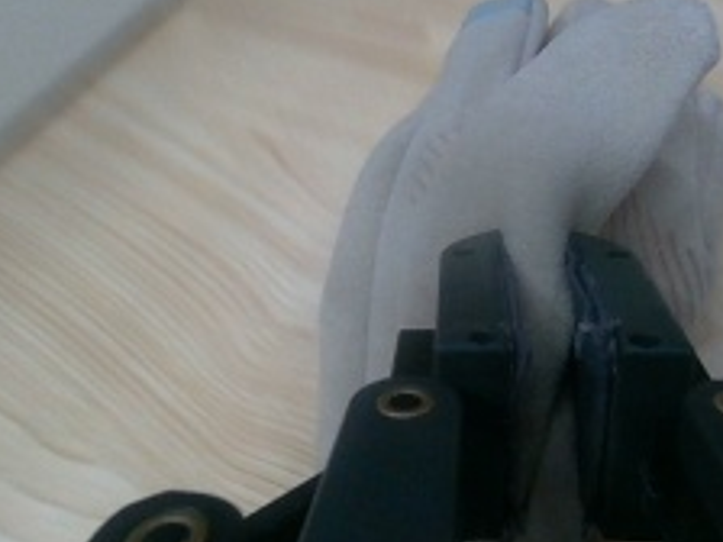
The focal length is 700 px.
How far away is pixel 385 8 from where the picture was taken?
0.771 ft

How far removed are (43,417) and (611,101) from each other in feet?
0.49

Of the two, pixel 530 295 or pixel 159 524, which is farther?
pixel 530 295

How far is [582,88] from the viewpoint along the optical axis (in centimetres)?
9.4

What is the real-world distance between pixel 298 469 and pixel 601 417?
0.09 metres

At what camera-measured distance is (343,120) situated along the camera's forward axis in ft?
0.69

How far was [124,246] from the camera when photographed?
202 millimetres

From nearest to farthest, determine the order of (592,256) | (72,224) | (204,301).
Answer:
(592,256)
(204,301)
(72,224)

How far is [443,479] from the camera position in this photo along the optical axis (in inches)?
2.28

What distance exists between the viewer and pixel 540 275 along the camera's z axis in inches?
3.54

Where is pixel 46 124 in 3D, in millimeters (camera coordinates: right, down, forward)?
(-99, -47, 240)

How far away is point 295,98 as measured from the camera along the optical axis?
0.22 metres

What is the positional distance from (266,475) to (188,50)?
0.15m

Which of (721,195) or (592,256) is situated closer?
(592,256)

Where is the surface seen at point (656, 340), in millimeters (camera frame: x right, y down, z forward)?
(31, 7, 70)

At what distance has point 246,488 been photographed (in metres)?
0.16

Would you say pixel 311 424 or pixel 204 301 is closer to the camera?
pixel 311 424

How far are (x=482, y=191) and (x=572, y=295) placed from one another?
1.9 centimetres

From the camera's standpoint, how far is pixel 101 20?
24.4 cm

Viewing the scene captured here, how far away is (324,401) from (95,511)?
5.5 cm

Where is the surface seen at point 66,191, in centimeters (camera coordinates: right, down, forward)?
(-8.5, -2.3, 22.0)

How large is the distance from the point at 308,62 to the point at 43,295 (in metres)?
0.10

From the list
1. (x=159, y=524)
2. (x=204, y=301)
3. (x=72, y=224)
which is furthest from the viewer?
(x=72, y=224)
